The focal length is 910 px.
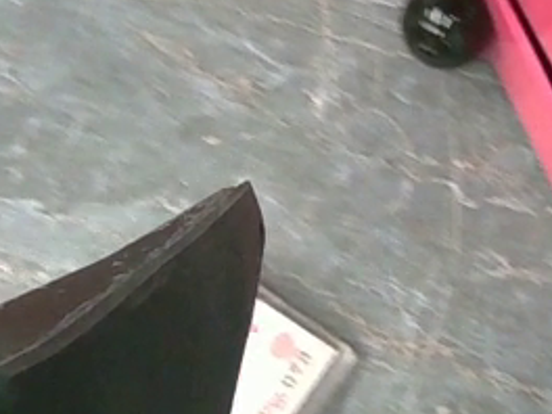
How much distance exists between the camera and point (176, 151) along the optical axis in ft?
1.07

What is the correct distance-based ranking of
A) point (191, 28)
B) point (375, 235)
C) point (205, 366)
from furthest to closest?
point (191, 28), point (375, 235), point (205, 366)

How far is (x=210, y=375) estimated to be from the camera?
0.430 ft

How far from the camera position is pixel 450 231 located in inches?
11.80

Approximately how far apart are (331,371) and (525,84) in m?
0.11

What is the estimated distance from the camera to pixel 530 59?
0.819ft

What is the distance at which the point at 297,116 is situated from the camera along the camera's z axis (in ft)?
1.05

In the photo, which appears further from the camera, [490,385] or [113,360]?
[490,385]

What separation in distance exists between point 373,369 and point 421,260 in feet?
0.12

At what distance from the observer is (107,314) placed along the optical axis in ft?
0.33

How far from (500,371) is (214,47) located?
5.98 inches

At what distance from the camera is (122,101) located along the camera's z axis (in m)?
0.34

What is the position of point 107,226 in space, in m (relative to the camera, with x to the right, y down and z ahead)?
(-0.053, 0.006, 0.325)

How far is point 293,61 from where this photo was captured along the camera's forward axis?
327mm

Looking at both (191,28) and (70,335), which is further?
(191,28)

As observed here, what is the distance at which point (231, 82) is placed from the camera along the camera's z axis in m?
0.33

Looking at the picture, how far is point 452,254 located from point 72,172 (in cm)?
13.3

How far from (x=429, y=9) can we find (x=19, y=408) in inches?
8.54

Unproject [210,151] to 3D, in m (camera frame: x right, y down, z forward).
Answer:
(-0.021, -0.019, 0.325)

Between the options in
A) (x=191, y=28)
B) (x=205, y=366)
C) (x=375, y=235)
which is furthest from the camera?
(x=191, y=28)

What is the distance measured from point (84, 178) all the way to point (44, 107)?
1.25 inches

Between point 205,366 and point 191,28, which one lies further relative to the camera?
point 191,28

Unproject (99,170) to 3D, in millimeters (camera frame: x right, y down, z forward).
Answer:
(-58, -13, 331)
